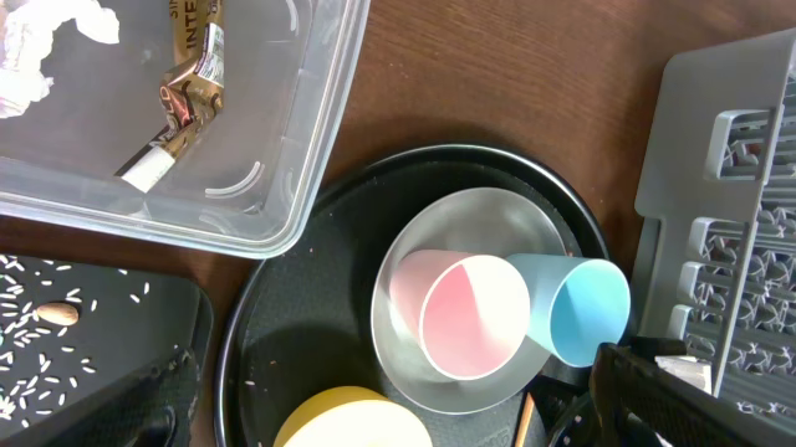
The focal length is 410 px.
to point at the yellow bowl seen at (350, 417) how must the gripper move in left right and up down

Left by 3.1 centimeters, then down by 15.9 centimeters

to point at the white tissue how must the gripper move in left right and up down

Left by 17.4 centimeters, then up by 7.4 centimeters

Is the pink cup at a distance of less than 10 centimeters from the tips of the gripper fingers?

No

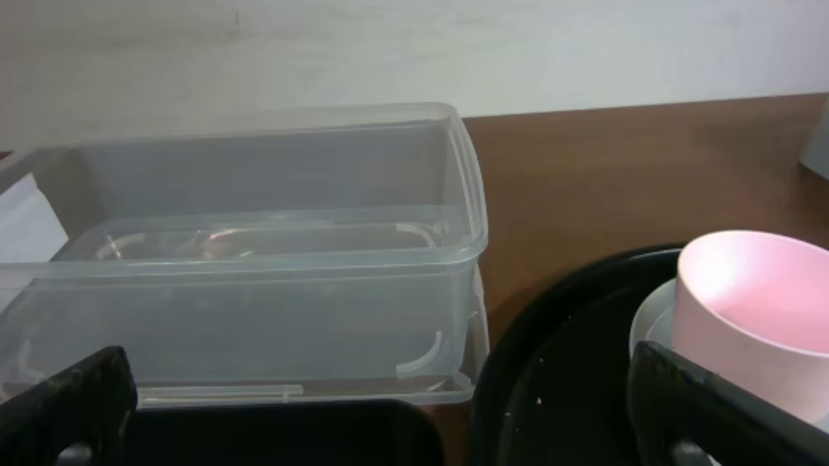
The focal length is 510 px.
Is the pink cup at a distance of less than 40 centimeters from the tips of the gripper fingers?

Yes

